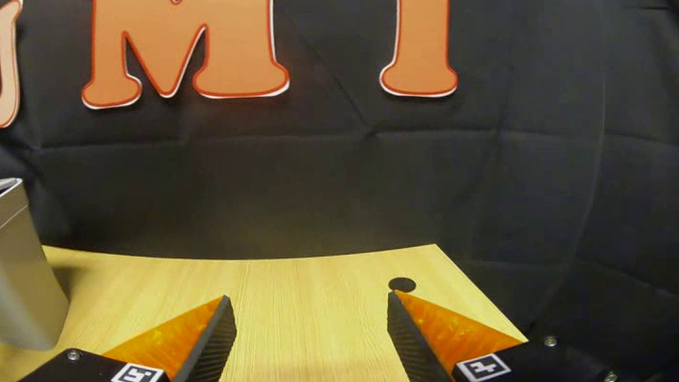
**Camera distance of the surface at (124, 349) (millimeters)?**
The depth is 81 mm.

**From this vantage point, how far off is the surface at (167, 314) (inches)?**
Its depth is about 18.6 in.

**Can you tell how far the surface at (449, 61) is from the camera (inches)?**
That's 20.6 in.

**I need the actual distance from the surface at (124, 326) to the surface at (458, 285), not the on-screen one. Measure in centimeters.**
Roughly 66.7 cm.

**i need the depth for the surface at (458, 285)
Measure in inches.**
I'd say 23.5 in.

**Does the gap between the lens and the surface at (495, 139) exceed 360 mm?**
yes

